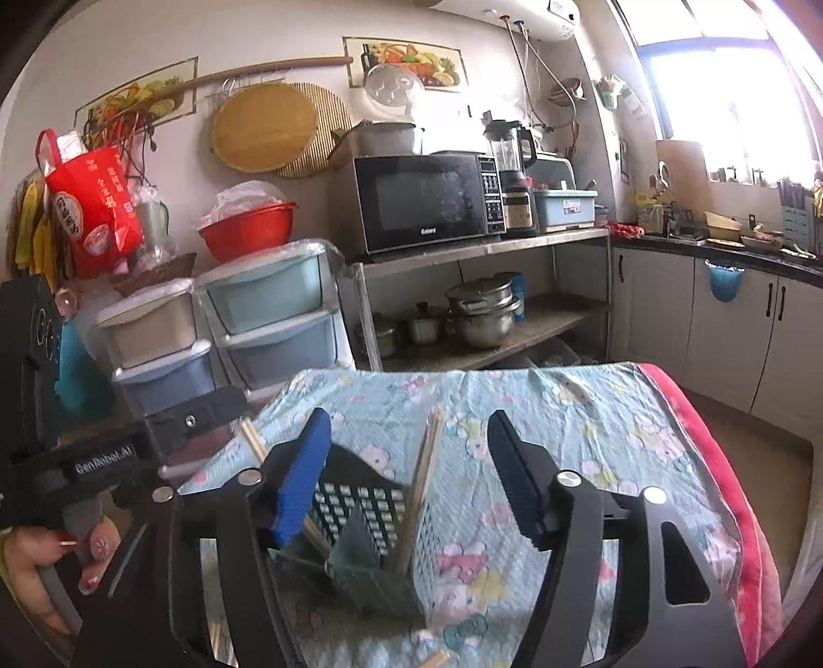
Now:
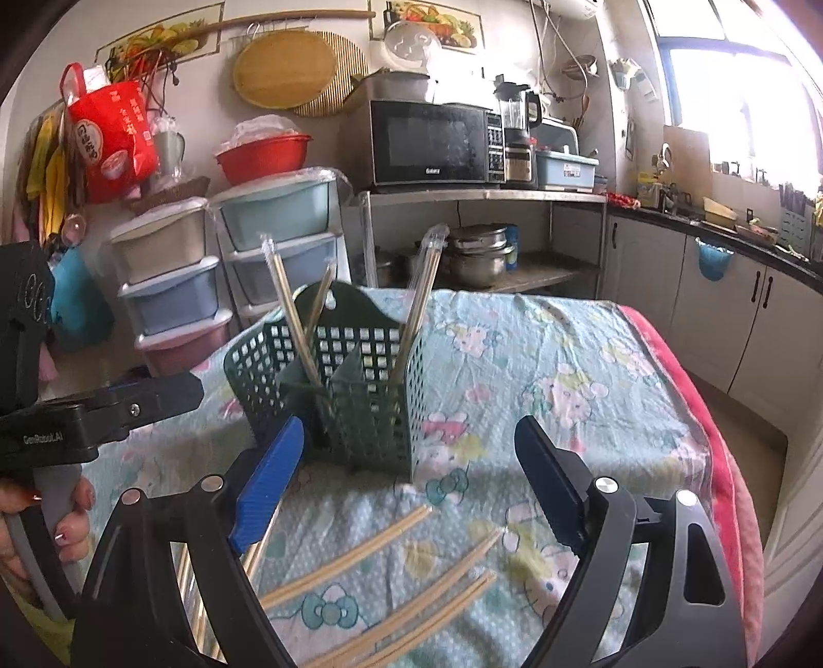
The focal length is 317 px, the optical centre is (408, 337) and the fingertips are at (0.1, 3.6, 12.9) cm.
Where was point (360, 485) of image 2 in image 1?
[374, 631]
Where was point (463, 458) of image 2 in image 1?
[481, 601]
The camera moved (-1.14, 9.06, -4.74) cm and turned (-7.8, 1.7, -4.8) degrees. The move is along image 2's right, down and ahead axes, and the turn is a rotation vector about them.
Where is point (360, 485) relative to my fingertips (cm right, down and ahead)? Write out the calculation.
In image 1: (374, 631)
Lens distortion: too large to triangulate
Depth ≈ 26.1 cm
Right of the camera ≈ -4.3 cm
Down from the camera ≈ 13.3 cm
From the fingertips = (right, down, depth) − fingertips = (-4.3, 13.3, 26.1) − (0.1, 3.6, 12.9) = (-4.4, 9.7, 13.2) cm
Would closing now pinch that exact spot? no
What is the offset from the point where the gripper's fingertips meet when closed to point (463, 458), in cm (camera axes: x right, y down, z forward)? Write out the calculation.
In image 1: (481, 601)
Lens distortion: too large to triangulate
Depth ≈ 27.2 cm
Right of the camera ≈ 5.0 cm
Down from the camera ≈ 11.0 cm
From the fingertips = (right, down, depth) − fingertips = (5.0, 11.0, 27.2) − (0.1, 3.6, 12.9) = (4.9, 7.4, 14.3) cm
Would closing now pinch that exact spot? no
